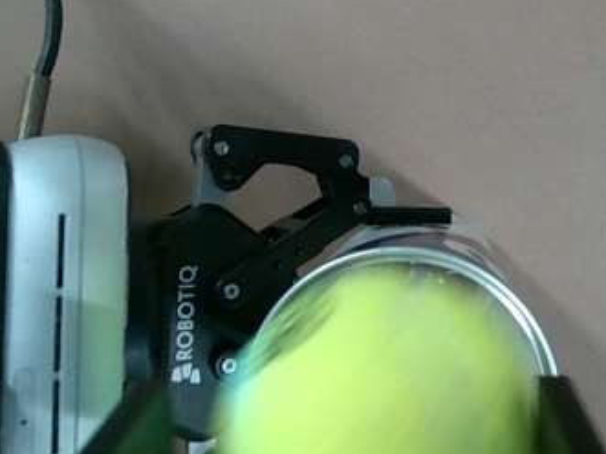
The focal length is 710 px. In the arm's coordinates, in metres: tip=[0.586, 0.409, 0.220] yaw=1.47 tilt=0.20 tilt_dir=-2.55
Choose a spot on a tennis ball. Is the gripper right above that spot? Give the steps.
Tennis ball: at (378, 451)
Going straight down, the gripper lands at: (353, 399)
Error right in the image ≈ 0.008 m
Error up in the image ≈ -0.007 m
Image right, in the arm's axes = (cos(yaw), sin(yaw)) = (cos(1.47), sin(1.47)) = (0.101, 0.995)
Image up, in the arm's axes = (-sin(yaw), cos(yaw)) = (-0.995, 0.101)
Move = error right * image right + error up * image up = 0.008 * (0.101, 0.995) + (-0.007) * (-0.995, 0.101) = (0.008, 0.007) m
New position = tip + move = (0.586, 0.409) + (0.008, 0.007) = (0.594, 0.416) m
Distance to move = sqrt(0.008^2 + 0.007^2) = 0.011 m
Lined up (within 0.02 m)? 0.011 < 0.02, so yes
